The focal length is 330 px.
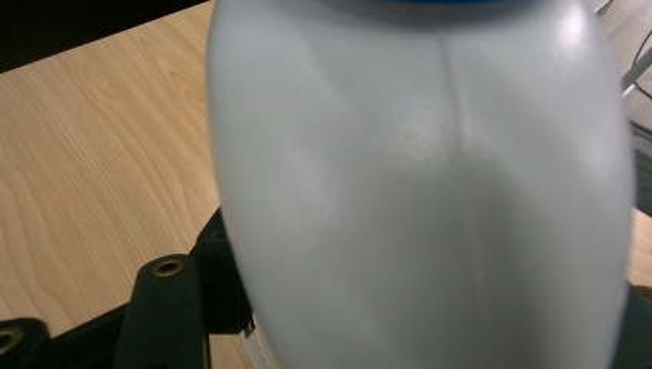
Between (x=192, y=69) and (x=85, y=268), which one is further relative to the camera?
(x=192, y=69)

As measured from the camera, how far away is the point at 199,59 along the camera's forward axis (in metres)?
0.367

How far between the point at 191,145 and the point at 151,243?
95 mm

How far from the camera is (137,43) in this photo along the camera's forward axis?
0.378 meters

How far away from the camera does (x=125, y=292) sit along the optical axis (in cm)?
22.0

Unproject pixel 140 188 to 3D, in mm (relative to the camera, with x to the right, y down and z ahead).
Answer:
(-148, 2, 268)

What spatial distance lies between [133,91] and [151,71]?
0.110ft

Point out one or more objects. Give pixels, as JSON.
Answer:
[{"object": "white bottle", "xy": [422, 171]}]

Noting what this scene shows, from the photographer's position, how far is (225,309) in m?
0.076

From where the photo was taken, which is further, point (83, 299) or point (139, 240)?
point (139, 240)

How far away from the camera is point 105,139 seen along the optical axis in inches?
11.64

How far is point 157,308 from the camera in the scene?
0.061m

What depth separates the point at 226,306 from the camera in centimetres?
7.6

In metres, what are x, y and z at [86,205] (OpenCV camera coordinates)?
(-0.184, 0.015, 0.257)

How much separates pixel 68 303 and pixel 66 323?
0.042 ft

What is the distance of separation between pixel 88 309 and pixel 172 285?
19.9 cm

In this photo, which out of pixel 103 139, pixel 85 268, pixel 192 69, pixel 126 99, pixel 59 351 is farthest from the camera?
pixel 192 69

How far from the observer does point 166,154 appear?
0.946 feet
